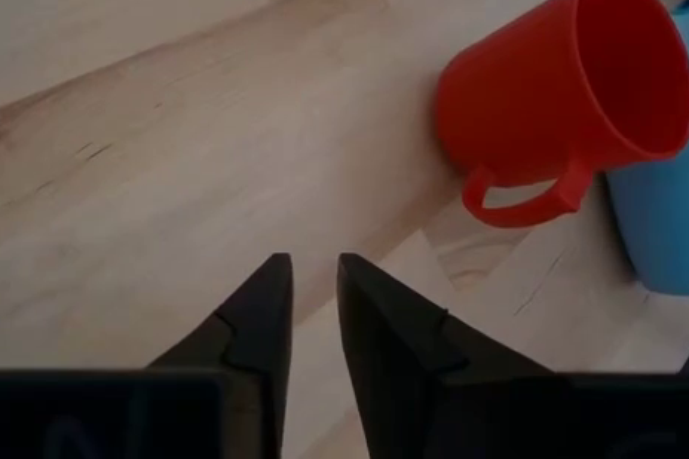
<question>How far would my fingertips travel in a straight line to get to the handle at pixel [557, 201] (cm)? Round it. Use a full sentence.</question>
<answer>From the fingertips, the distance to the handle at pixel [557, 201] comes to 13 cm.</answer>
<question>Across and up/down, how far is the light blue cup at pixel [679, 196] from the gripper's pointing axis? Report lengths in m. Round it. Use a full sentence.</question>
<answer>To line the gripper up with the light blue cup at pixel [679, 196] in its own frame, it should move 0.23 m to the right and 0.04 m down.</answer>
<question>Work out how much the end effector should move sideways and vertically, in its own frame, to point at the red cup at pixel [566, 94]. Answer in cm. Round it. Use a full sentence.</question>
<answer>Aligning the claw with the red cup at pixel [566, 94] in gripper coordinates takes 11 cm to the right and 3 cm up.</answer>
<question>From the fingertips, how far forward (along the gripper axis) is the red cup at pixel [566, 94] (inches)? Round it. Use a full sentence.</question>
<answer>Only counting the approach direction, the red cup at pixel [566, 94] is forward of the fingertip plane by 4 in.</answer>
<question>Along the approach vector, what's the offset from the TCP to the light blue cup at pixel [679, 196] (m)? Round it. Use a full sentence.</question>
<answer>The fingertips would come level with the light blue cup at pixel [679, 196] after a forward move of 0.17 m.</answer>
